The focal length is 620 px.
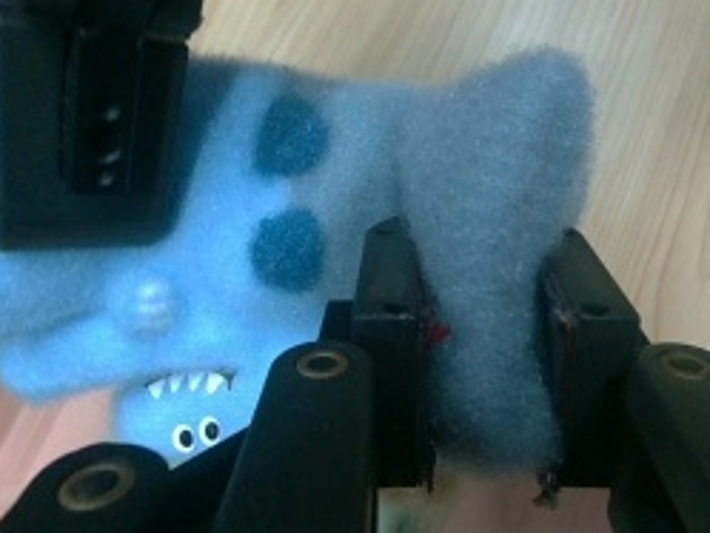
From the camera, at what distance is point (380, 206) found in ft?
0.321

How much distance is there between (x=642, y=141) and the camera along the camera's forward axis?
214mm

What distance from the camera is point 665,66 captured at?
0.713ft

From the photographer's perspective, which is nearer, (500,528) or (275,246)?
(275,246)

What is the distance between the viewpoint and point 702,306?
0.192 metres

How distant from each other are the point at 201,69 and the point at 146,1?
0.045 m

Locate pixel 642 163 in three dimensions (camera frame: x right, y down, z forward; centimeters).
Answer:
(10.3, -3.7, 21.2)

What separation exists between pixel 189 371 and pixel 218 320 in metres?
0.016

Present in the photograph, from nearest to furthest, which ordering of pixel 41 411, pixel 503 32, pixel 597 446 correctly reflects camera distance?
1. pixel 597 446
2. pixel 503 32
3. pixel 41 411

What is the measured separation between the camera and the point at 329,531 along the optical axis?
1.87 inches

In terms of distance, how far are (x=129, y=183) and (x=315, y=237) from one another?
0.031 metres

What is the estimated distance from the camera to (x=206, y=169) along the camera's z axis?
121 mm

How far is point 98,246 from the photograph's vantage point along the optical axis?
0.107 meters

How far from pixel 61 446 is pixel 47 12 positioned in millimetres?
249

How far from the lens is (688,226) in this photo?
0.200 meters

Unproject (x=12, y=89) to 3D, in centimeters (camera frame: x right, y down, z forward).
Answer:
(-4.5, -2.3, 8.5)

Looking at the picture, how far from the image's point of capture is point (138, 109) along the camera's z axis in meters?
0.093

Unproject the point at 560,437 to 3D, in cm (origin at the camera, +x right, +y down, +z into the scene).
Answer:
(2.5, 2.1, 7.4)

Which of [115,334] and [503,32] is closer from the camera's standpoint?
[115,334]

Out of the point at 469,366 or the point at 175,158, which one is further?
the point at 175,158

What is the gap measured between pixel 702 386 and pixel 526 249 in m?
0.028

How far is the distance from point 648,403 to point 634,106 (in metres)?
0.186

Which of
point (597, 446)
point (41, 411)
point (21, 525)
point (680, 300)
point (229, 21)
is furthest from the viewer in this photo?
point (229, 21)
